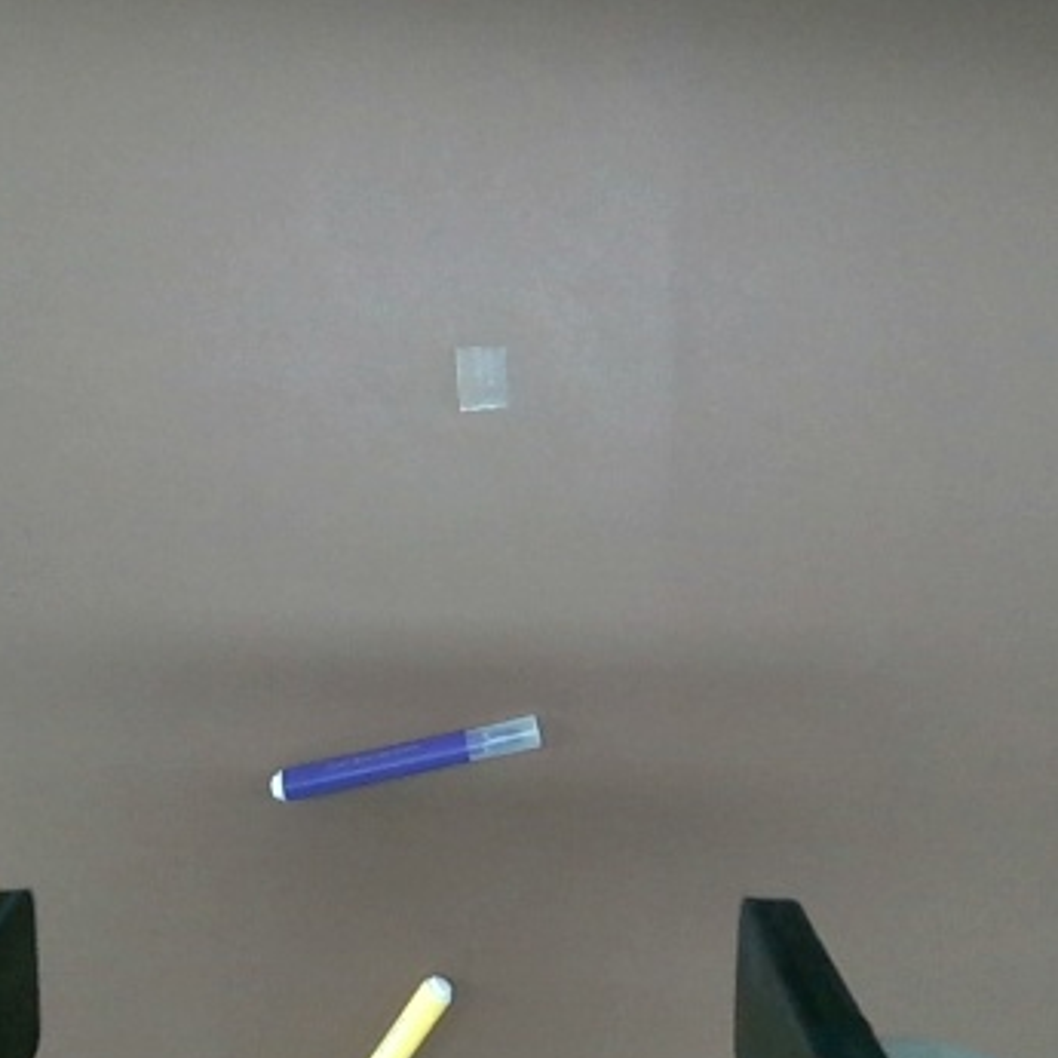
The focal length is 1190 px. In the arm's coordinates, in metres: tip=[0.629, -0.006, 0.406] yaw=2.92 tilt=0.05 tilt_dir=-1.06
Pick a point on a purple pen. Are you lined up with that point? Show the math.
Purple pen: pixel (513, 737)
Spot straight below the gripper: (476, 562)
Gap right in the image ≈ 0.016 m
Gap up in the image ≈ -0.085 m
Image right, in the arm's axes = (cos(yaw), sin(yaw)) = (cos(2.92), sin(2.92)) = (-0.976, 0.220)
Image up, in the arm's axes = (-sin(yaw), cos(yaw)) = (-0.220, -0.976)
Move = gap right × image right + gap up × image up = 0.016 × (-0.976, 0.220) + (-0.085) × (-0.220, -0.976) = (0.003, 0.086) m
Target = tip + move = (0.629, -0.006) + (0.003, 0.086) = (0.632, 0.080) m
Length of the move = √(0.003² + 0.086²) = 0.086 m
Lined up (within 0.02 m)? 0.086 ≥ 0.02, so no
